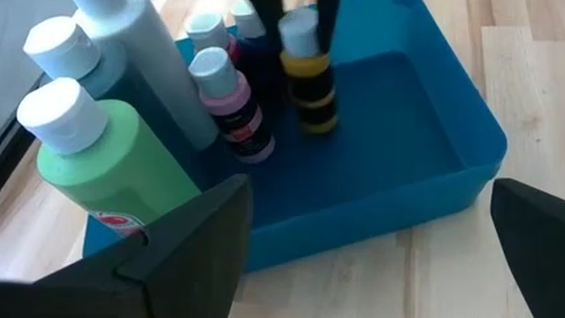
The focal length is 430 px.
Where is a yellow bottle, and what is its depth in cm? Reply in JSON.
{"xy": [308, 69], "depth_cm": 28.6}
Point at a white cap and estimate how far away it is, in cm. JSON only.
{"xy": [62, 117], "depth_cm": 17.2}
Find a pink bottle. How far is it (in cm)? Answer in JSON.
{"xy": [228, 101], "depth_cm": 28.5}
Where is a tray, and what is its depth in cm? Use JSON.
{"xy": [354, 183], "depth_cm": 31.9}
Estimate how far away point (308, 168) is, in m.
0.332
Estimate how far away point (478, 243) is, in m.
0.280
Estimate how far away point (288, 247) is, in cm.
26.5
